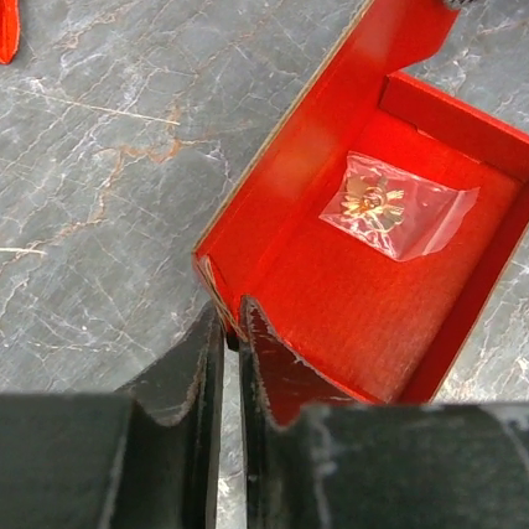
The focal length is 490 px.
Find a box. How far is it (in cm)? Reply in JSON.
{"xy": [380, 325], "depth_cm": 20.5}
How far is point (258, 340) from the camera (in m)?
0.110
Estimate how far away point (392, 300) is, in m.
0.207
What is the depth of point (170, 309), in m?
0.217
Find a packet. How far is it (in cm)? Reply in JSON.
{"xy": [397, 211], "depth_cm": 21.4}
